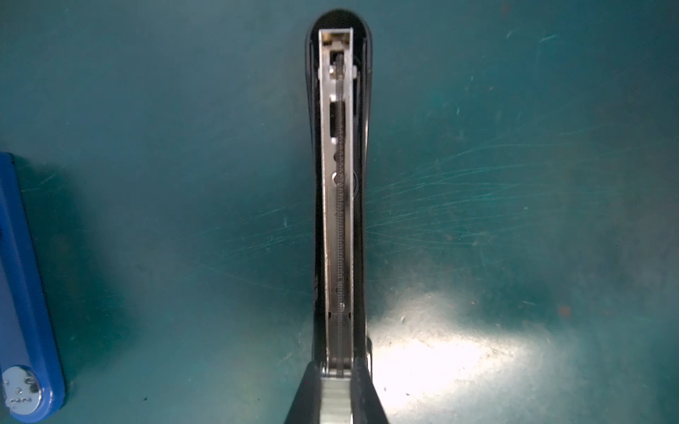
Pixel x=276, y=135 is at a depth of 12.7 cm.
Pixel x=108, y=296 is at a depth of 14.4 cm.
Pixel x=91, y=160 is at a depth of 14.0 cm.
Pixel x=152, y=109 is at a depth of 13.4 cm.
Pixel x=610, y=358 is at a depth of 11.8 cm.
